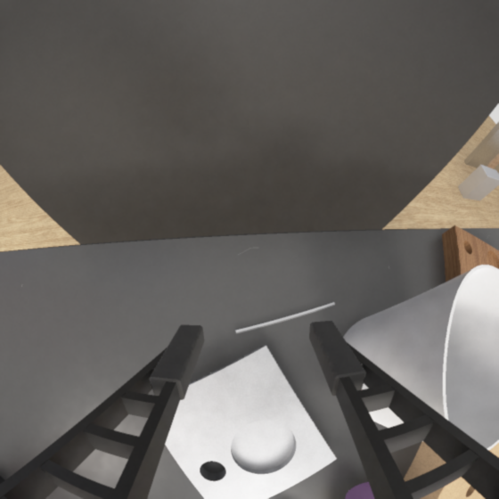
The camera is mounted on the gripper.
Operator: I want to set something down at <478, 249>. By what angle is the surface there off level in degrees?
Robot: 0
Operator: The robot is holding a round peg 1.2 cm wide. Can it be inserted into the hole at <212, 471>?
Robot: yes
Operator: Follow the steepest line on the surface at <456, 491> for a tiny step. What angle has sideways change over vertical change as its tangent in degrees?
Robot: 90
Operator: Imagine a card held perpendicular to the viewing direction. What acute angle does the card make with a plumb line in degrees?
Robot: 66
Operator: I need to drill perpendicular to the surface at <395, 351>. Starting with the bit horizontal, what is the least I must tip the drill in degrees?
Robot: 2
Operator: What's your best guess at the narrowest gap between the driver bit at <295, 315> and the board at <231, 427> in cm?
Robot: 1.3
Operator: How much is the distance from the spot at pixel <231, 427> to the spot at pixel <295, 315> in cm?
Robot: 9.3
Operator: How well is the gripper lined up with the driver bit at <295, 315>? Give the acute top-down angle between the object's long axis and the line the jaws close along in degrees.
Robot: 14
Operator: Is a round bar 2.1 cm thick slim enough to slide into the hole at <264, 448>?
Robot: yes
